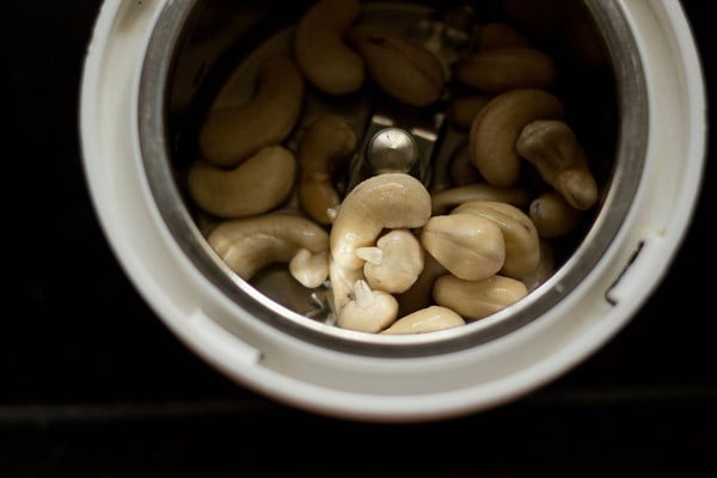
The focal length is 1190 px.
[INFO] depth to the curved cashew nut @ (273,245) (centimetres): 23.4
